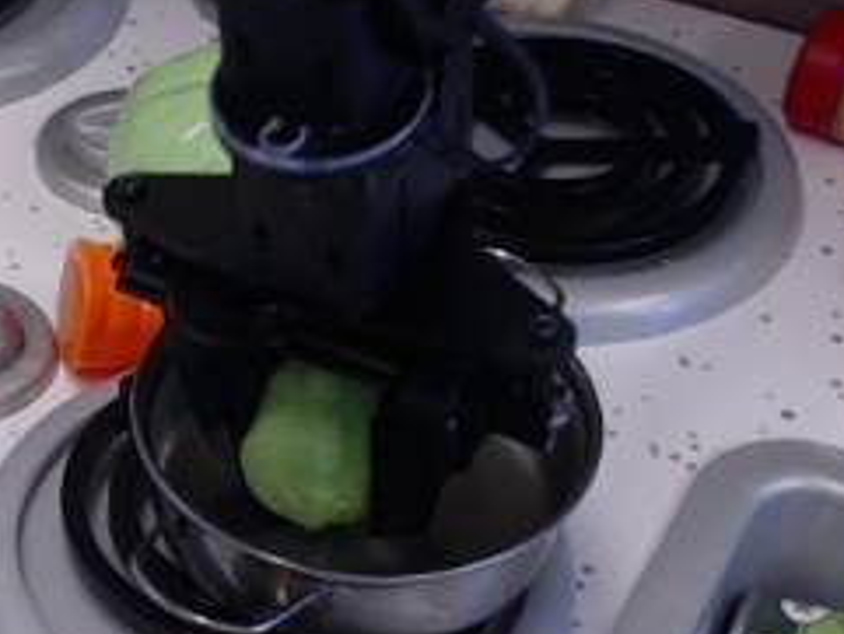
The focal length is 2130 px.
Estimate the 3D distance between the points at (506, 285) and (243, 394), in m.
0.07
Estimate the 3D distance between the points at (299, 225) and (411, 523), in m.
0.08
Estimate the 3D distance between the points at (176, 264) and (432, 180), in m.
0.06
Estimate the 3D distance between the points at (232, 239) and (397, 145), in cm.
5.8
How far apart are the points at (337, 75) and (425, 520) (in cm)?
11.7
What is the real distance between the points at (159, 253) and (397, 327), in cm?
6.5
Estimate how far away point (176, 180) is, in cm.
43.5
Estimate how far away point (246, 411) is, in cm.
46.7
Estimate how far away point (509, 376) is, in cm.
41.8
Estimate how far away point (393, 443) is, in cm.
42.6
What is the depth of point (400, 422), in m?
0.42
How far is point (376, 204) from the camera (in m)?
0.39
